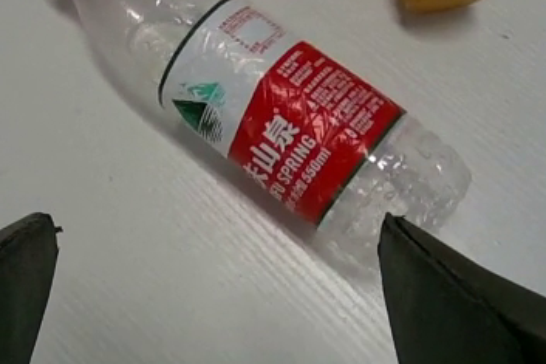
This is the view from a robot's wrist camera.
[request] Does the label at pixel <283, 110> stretch wider than 26mm? Return a boolean.
[reply] True
[request] what's the real distance the bottle at pixel <325, 141> to the label at pixel <283, 110>
Answer in mm. Leave out the unit.
[reply] 21
[request] Need to know how long the label at pixel <283, 110> is before moving on. Answer in mm. Leave out the unit.
[reply] 88
